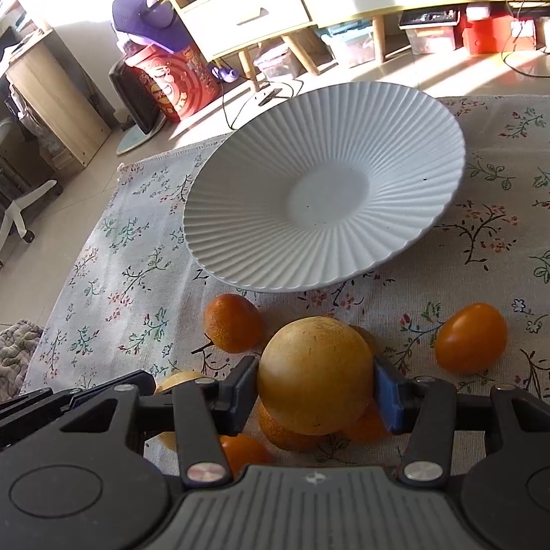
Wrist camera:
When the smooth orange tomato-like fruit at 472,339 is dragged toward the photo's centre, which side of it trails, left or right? right
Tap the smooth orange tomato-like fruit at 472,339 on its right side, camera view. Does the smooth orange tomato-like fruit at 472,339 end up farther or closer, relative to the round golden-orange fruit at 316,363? closer
